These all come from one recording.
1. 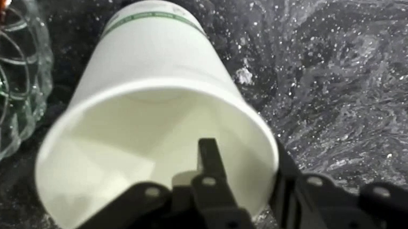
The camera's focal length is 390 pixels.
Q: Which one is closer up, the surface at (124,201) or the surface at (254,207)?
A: It's the surface at (124,201).
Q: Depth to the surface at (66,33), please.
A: About 8.5 inches.
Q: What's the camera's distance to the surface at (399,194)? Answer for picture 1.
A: About 4.9 inches from the camera.
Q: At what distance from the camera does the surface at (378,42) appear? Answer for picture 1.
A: The camera is 11.6 inches from the surface at (378,42).
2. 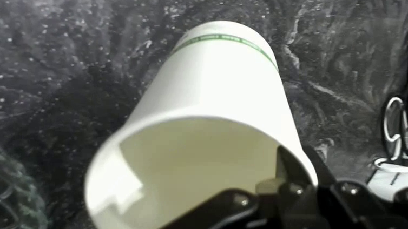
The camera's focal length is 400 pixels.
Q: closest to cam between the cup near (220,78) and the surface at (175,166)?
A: Going with the cup near (220,78).
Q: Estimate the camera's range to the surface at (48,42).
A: Approximately 10.6 inches.
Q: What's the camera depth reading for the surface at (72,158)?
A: That's 11.5 inches.
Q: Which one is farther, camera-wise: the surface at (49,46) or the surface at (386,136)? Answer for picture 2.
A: I think the surface at (386,136).
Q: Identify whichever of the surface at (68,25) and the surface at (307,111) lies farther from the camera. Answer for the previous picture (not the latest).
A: Farther: the surface at (307,111)
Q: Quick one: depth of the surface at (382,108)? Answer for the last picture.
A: Approximately 27.7 inches.
